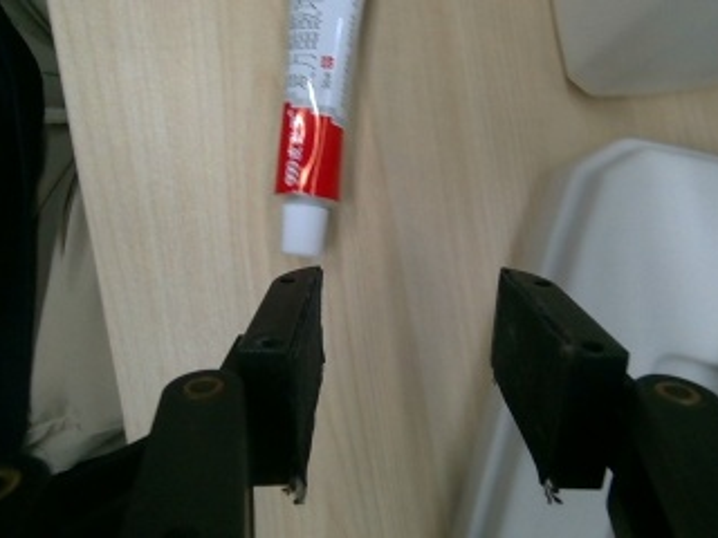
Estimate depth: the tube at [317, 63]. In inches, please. It's about 6.0 inches away.
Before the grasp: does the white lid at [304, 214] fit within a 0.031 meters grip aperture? yes
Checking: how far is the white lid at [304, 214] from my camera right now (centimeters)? Around 15.2 centimeters.
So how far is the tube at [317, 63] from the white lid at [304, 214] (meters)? My estimate is 0.047 meters.
